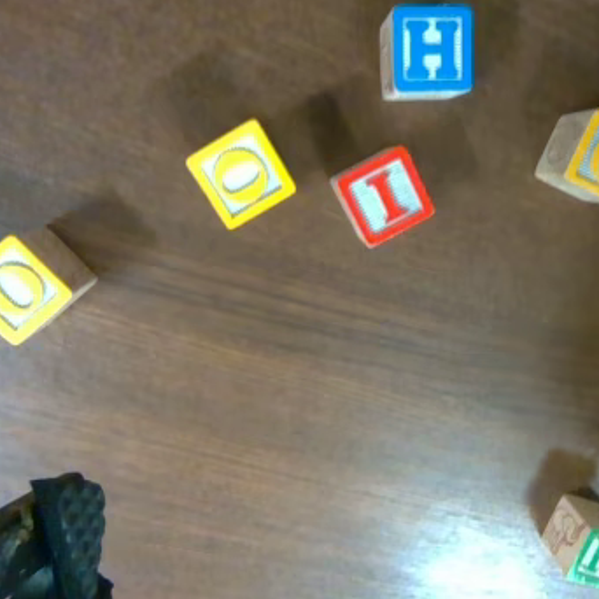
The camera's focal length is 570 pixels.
how far away is the wooden cube located at (27, 281) from the camera in this shot
[A] 0.36 m
[B] 0.64 m
[C] 0.12 m
[D] 0.21 m
Answer: [D] 0.21 m
How wide must the gripper open to fit around the adjacent red-lettered cube located at (382, 193)?
[A] 0.03 m
[B] 0.06 m
Answer: [A] 0.03 m
How far do you reckon the adjacent red-lettered cube located at (382, 193) is from the wooden cube located at (27, 281)?
[A] 0.08 m
[B] 0.14 m
Answer: [B] 0.14 m
